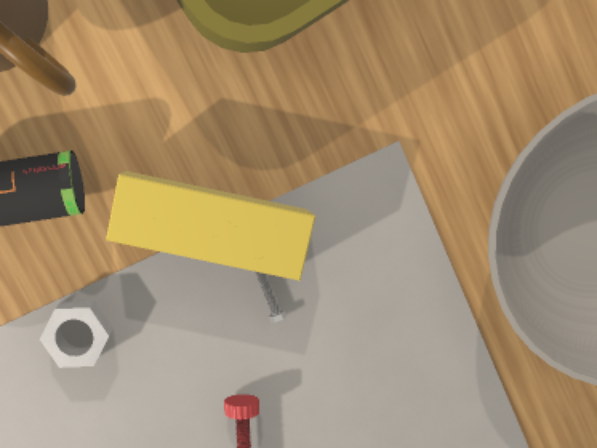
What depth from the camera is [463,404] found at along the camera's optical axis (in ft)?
1.40

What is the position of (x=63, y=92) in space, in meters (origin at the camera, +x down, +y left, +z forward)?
(-0.059, 0.105, 0.321)

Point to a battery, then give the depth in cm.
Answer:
(16, 191), 35.0 cm

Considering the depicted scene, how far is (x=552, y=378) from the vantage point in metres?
0.43

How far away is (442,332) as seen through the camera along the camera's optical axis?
419 millimetres

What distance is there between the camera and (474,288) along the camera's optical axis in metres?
0.42

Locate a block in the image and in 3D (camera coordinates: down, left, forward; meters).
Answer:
(210, 224), at (0.000, 0.044, 0.362)

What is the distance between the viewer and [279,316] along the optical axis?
39.9cm

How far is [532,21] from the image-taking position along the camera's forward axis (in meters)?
0.41

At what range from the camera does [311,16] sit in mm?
348

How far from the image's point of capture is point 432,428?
1.396 ft

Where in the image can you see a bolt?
[271,300]

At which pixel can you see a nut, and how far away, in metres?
(68,351), 0.383 metres
